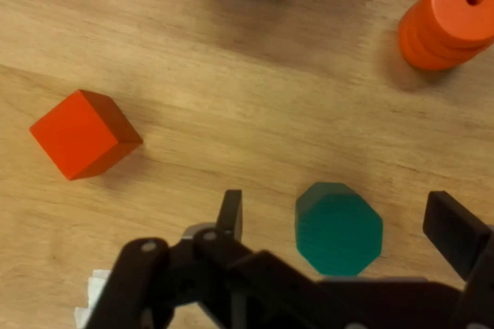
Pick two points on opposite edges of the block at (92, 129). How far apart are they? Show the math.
Actual size ≈ 4.1 cm
Opposite edges: (52, 160), (119, 109)
Size in pixels = sqrt((119 - 52)^2 + (160 - 109)^2) = 84 px
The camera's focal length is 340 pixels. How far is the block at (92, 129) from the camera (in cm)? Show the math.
Distance from the camera = focal length * actual size / size in pixels = 340 * 4.1 / 84 = 16.6 cm
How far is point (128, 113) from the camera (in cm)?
19.0
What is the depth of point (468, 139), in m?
0.182
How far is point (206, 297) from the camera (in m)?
0.116
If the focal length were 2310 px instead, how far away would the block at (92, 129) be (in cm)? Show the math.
Distance from the camera = focal length * actual size / size in pixels = 2310 * 4.1 / 84 = 112.8 cm
